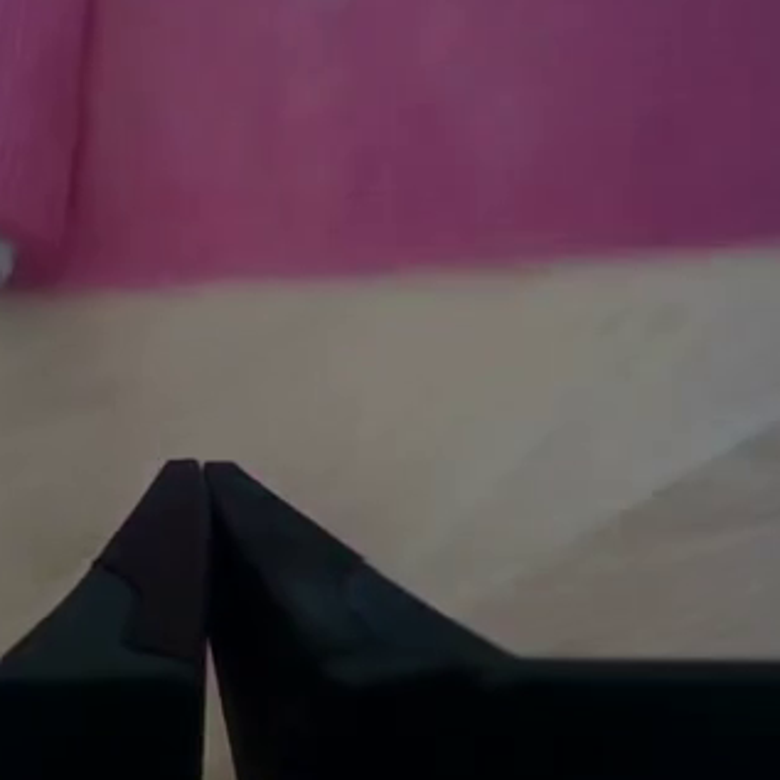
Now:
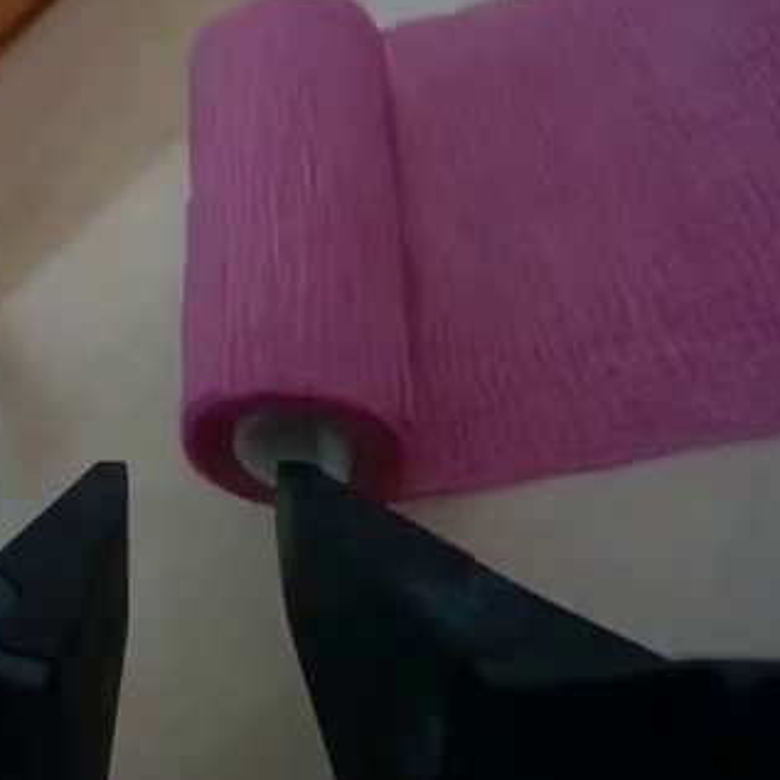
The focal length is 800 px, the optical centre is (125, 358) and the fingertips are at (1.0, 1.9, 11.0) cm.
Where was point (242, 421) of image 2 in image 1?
out of view
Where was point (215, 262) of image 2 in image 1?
out of view
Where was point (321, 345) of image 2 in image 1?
[4, 181]
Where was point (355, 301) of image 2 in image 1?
[37, 149]
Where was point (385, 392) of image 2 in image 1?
[42, 219]
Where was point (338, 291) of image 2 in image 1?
[26, 141]
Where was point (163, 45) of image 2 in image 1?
out of view
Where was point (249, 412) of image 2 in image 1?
out of view
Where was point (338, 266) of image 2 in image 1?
[29, 121]
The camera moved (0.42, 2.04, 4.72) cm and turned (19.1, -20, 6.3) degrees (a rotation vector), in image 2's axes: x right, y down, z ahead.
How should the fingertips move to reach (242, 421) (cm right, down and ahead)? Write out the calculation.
In image 1: out of view, so can't triangulate
Depth ≈ 11.8 cm
Right of the camera = (x - centre x) × depth / focal length = (242 - 125) × 11.8 / 800 = 1.7 cm
Down from the camera = (y - centre y) × depth / focal length = (421 - 358) × 11.8 / 800 = 0.9 cm
Offset = (right, down, depth) - fingertips = (1.7, 0.9, 11.8) - (1.0, 1.9, 11.0) = (0.7, -1.0, 0.8) cm
Between the fingers? maybe
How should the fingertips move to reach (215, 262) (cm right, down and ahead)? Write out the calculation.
In image 1: out of view, so can't triangulate
Depth ≈ 12.9 cm
Right of the camera = (x - centre x) × depth / focal length = (215 - 125) × 12.9 / 800 = 1.5 cm
Down from the camera = (y - centre y) × depth / focal length = (262 - 358) × 12.9 / 800 = -1.5 cm
Offset = (right, down, depth) - fingertips = (1.5, -1.5, 12.9) - (1.0, 1.9, 11.0) = (0.5, -3.4, 1.9) cm
Between the fingers? no
